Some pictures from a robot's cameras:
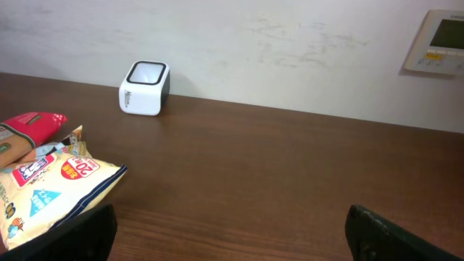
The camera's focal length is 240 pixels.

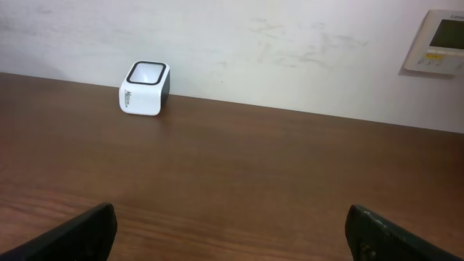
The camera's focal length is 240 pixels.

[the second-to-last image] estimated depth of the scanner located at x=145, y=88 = 499 millimeters.
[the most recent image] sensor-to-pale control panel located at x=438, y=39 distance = 514 millimeters.
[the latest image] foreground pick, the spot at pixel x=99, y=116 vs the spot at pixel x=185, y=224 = The spot at pixel x=185, y=224.
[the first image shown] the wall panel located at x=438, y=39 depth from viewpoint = 514 millimeters.
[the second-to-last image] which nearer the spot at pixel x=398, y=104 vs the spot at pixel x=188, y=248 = The spot at pixel x=188, y=248.
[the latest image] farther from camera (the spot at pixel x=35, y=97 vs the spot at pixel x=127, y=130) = The spot at pixel x=35, y=97.
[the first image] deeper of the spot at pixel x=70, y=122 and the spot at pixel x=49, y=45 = The spot at pixel x=49, y=45.
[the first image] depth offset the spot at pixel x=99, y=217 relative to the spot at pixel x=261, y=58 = -492 millimeters.
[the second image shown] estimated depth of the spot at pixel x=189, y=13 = 545 millimeters.
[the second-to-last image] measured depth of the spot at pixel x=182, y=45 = 582 millimeters.
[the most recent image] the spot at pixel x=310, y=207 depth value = 332 millimeters.
